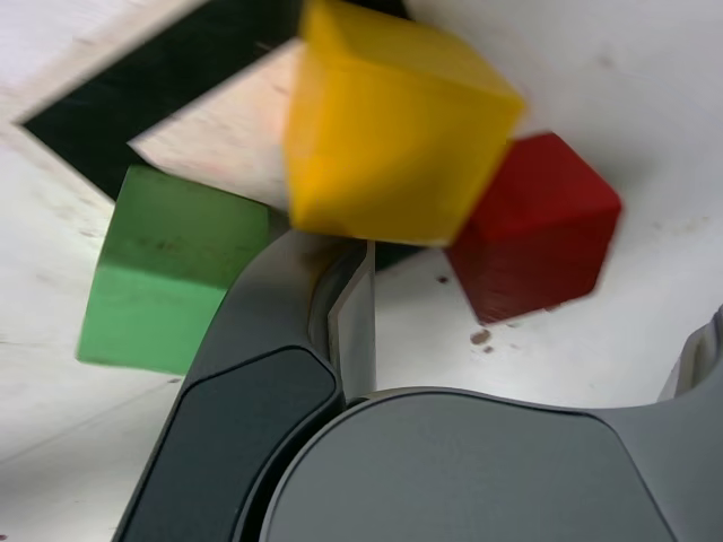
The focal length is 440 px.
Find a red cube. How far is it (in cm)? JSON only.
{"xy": [528, 253], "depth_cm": 12.5}
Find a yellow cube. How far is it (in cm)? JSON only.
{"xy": [402, 117], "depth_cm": 8.7}
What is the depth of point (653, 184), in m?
0.17
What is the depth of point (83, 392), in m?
0.18
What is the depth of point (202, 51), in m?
0.10
